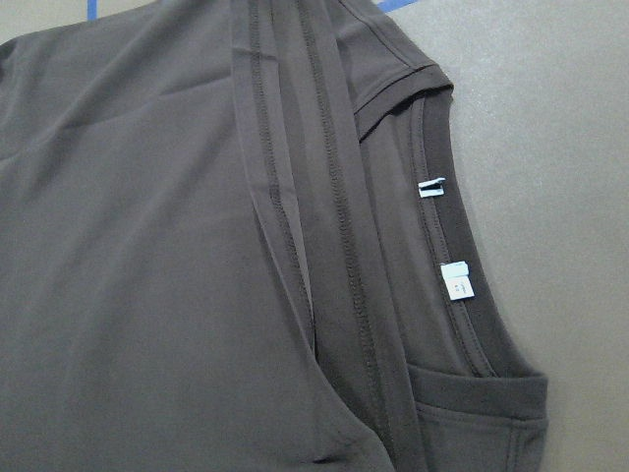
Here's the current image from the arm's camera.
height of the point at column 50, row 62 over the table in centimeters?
0.0
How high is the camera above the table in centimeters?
24.7
